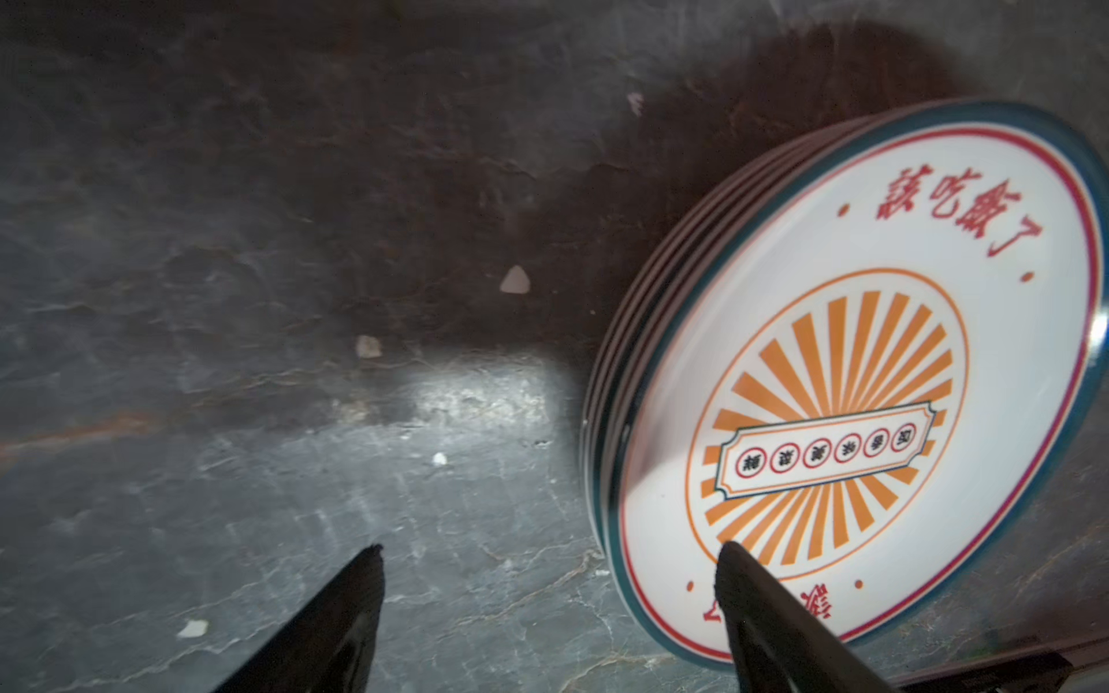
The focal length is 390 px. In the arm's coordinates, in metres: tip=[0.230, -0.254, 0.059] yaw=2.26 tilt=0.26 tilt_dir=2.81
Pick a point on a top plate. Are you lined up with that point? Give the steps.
Top plate: at (870, 390)
Spot straight below the gripper: (515, 448)
Error right in the image ≈ 0.114 m
Error up in the image ≈ 0.023 m
Image right, in the arm's axes = (cos(yaw), sin(yaw)) = (cos(2.26), sin(2.26)) = (-0.636, 0.772)
Image up, in the arm's axes = (-sin(yaw), cos(yaw)) = (-0.772, -0.636)
Move = error right × image right + error up × image up = 0.114 × (-0.636, 0.772) + 0.023 × (-0.772, -0.636) = (-0.090, 0.073) m
Goal = tip + move = (0.230, -0.254) + (-0.090, 0.073) = (0.140, -0.181) m
Distance to move = √((-0.090)² + 0.073²) = 0.116 m
Lined up (within 0.02 m)? 0.116 ≥ 0.02, so no
